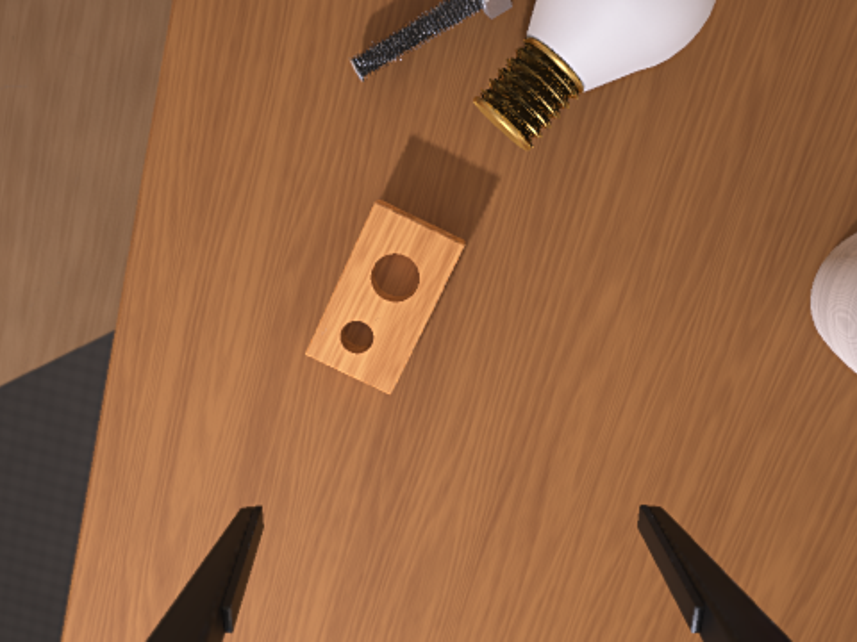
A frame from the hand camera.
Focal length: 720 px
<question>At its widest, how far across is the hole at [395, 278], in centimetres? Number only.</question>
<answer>1.8</answer>
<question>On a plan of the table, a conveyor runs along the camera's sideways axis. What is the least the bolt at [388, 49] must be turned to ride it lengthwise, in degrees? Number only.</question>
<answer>29</answer>
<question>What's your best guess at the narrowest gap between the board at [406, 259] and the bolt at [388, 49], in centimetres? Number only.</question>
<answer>4.2</answer>
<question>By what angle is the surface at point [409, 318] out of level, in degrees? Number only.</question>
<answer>0</answer>
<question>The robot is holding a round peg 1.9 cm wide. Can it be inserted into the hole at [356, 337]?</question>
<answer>no</answer>
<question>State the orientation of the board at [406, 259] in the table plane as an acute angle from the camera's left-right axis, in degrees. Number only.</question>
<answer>64</answer>
